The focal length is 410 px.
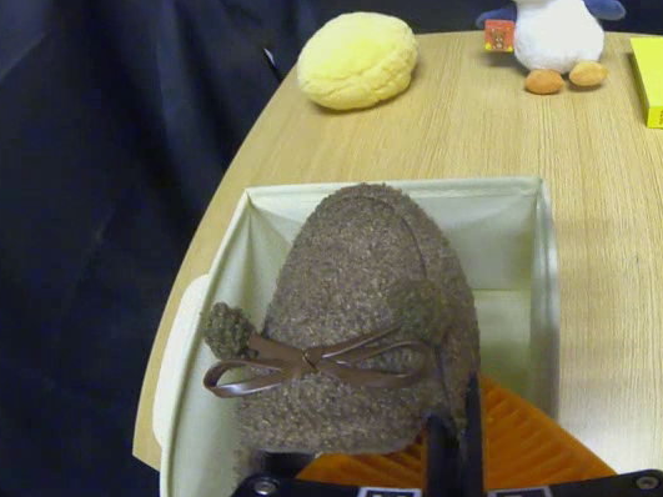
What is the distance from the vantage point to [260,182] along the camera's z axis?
0.53 meters

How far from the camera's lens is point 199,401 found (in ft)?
0.69

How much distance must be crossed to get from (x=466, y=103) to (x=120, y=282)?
0.75m

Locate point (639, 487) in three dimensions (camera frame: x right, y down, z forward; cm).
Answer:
(5.8, 6.2, 5.4)

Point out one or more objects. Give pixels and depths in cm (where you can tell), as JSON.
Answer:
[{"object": "yellow bun-shaped plush", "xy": [356, 60], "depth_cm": 44.9}, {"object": "penguin plush", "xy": [553, 18], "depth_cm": 35.1}, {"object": "open cream fabric storage box", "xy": [516, 190], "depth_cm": 19.1}, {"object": "fuzzy brown shoe", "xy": [360, 297]}, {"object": "orange ribbed sole", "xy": [531, 448], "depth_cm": 9.0}]

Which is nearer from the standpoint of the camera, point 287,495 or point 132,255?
point 287,495

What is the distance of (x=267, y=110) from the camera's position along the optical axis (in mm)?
606

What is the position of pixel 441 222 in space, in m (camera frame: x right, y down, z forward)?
(0.062, -0.017, 0.227)

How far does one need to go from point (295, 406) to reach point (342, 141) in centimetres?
44.3

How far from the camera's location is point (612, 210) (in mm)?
319

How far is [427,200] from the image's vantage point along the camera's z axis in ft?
0.70

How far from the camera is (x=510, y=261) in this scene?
0.811 ft

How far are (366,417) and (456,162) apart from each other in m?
0.37

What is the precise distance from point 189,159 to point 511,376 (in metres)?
0.87

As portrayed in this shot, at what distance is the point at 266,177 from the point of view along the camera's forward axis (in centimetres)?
52.7

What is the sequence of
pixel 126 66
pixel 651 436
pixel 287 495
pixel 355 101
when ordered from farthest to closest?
pixel 126 66 > pixel 355 101 > pixel 651 436 > pixel 287 495

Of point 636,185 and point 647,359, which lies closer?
point 647,359

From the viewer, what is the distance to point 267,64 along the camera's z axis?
88.9 cm
